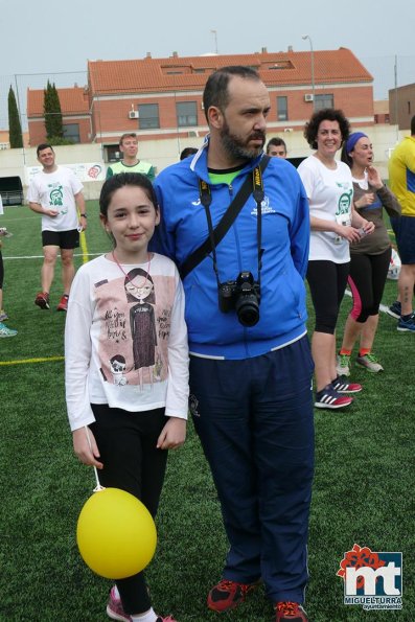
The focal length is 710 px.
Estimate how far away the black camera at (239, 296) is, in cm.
240.8
